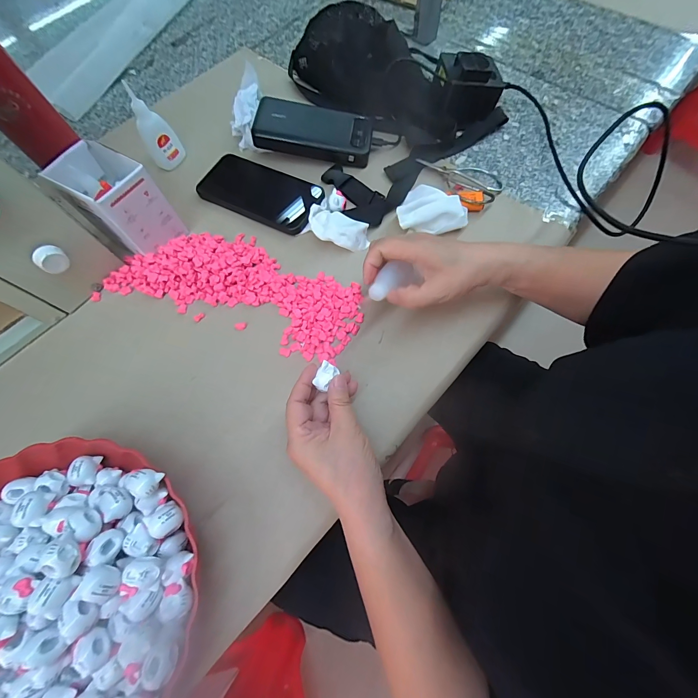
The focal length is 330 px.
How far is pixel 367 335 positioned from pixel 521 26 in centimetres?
64.5

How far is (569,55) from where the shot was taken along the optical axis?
1.728 feet

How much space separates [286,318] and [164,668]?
297mm

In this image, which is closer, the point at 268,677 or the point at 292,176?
the point at 292,176

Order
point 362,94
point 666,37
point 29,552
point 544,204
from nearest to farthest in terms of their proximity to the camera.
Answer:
1. point 29,552
2. point 544,204
3. point 362,94
4. point 666,37

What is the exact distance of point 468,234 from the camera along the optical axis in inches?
16.39

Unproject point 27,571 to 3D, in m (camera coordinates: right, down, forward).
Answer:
(-0.234, 0.162, 0.237)

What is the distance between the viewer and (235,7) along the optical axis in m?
0.625

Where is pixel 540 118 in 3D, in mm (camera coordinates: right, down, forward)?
(274, -331, 467)

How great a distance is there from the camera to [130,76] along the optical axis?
55.3 centimetres

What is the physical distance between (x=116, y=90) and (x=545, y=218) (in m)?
0.702

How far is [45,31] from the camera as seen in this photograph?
61.4 centimetres

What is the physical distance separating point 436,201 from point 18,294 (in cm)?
46.3

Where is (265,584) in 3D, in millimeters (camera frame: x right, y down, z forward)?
(-70, 197, 272)

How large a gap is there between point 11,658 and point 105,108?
697 mm

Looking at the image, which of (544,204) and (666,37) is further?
(666,37)

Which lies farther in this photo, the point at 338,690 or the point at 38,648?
the point at 338,690

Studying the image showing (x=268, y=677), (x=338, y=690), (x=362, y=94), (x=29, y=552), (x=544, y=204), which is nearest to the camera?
(x=29, y=552)

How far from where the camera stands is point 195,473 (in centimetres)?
31.0

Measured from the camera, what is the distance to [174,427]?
0.328m

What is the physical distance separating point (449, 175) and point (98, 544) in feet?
1.725

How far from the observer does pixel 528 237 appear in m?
0.407

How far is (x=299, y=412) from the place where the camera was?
275 millimetres
